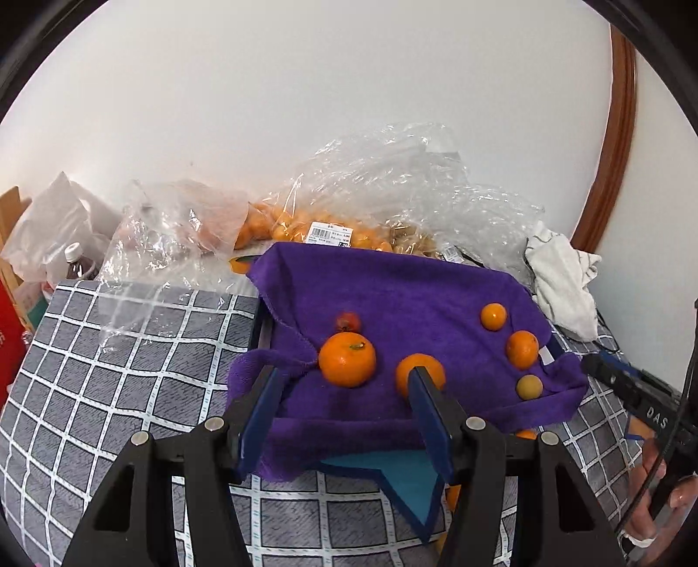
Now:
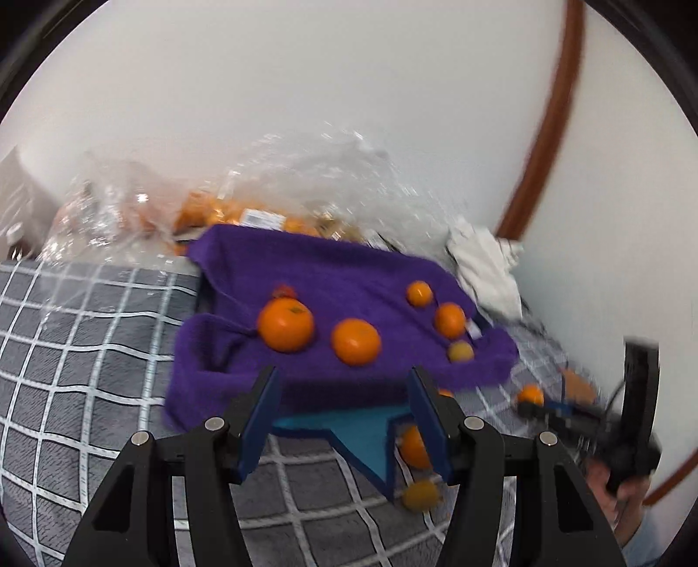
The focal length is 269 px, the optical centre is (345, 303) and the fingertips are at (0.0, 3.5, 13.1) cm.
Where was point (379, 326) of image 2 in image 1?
[448, 354]
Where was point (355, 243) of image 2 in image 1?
[428, 256]
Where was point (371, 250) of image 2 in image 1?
[444, 264]
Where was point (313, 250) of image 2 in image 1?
[382, 266]
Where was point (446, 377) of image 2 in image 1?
[511, 417]
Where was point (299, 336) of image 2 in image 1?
[358, 374]
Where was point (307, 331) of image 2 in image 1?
[367, 367]
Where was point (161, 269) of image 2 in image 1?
[222, 290]
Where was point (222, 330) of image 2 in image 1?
[279, 364]
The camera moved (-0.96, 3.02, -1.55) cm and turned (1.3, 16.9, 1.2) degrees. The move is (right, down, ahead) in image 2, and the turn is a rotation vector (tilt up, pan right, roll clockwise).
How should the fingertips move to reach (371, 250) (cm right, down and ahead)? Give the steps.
Same point in image 1: (444, 264)
Lens distortion: small
With the camera's turn undone = (444, 264) rotated by (-1.3, -16.9, -1.2) degrees = (360, 271)
Parallax in y = 271 − 250 = 21 px
Pixels from centre = 271 − 303 = -32 px
Depth = (focal length × move down − pixels from centre × move ahead) ÷ parallax = (269 × 3.02 − (-32) × (-1.55)) ÷ 21 = (812.38 − 49.6) ÷ 21 = 762.78 ÷ 21 = 36.3 cm
Right of the camera ≈ 3.6 cm
Down from the camera ≈ -7.3 cm
From the fingertips = (right, down, depth) − fingertips = (3.6, -7.3, 36.3) − (0.0, 3.5, 13.1) = (3.6, -10.8, 23.2) cm
Between the fingers? no
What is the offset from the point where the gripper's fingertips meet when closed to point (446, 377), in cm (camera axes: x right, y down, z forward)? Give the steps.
Same point in image 1: (511, 417)
Lens distortion: too large to triangulate
Depth ≈ 21.2 cm
Right of the camera ≈ 8.7 cm
Down from the camera ≈ 6.3 cm
From the fingertips = (right, down, depth) − fingertips = (8.7, 6.3, 21.2) − (0.0, 3.5, 13.1) = (8.7, 2.8, 8.1) cm
Between the fingers? no
